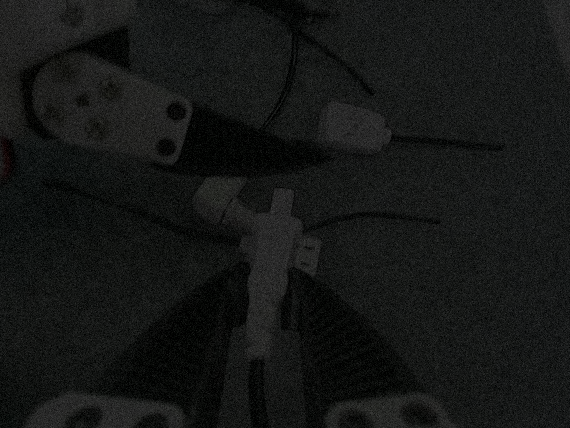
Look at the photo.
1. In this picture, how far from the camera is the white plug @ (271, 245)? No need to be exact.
0.12 metres
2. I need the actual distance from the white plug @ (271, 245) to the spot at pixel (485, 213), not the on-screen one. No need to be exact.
0.30 metres
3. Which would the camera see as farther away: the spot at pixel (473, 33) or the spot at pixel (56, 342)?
the spot at pixel (473, 33)
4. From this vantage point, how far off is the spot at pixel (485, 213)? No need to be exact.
0.36 metres
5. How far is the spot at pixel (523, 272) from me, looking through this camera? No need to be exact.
0.37 metres
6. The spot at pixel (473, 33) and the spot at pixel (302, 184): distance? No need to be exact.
0.23 metres
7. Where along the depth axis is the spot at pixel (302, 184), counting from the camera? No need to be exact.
0.31 metres
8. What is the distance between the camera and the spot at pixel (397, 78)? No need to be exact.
0.34 metres
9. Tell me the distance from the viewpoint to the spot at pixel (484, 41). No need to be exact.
0.38 metres
